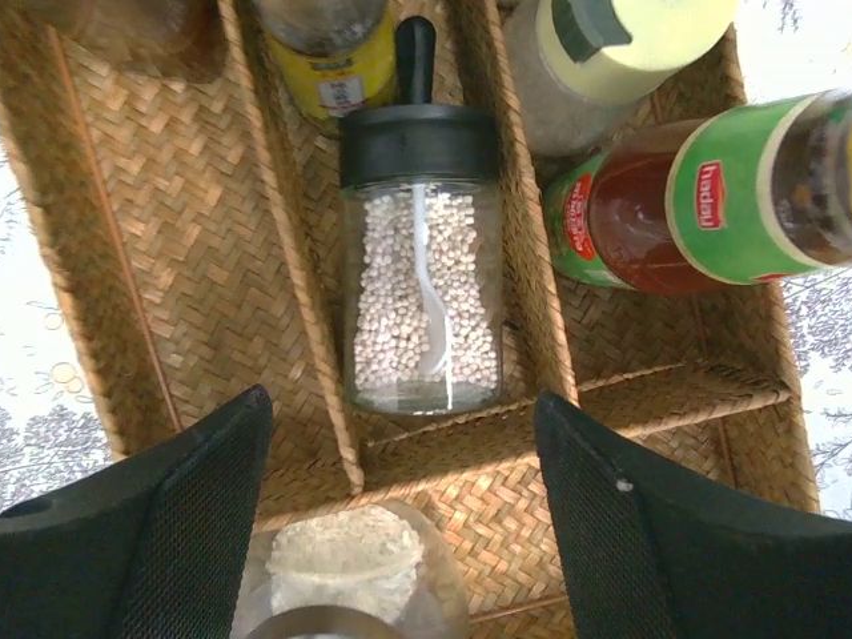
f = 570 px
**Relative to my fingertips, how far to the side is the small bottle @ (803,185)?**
73 mm right.

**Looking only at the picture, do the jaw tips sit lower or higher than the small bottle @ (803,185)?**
Lower.

